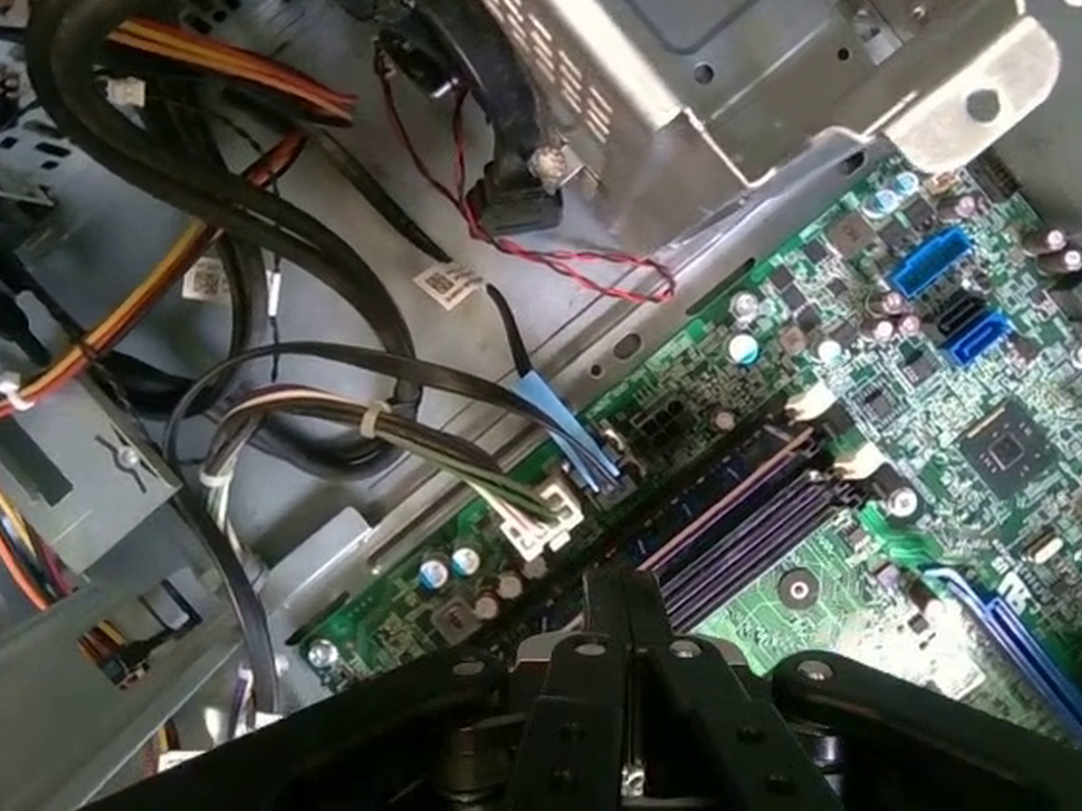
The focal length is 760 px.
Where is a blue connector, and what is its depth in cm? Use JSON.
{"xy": [940, 252], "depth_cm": 20.7}
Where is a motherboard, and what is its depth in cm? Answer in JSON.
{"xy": [898, 456], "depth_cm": 21.6}
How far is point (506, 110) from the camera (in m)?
0.14
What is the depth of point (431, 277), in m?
0.20
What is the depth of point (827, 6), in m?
0.22
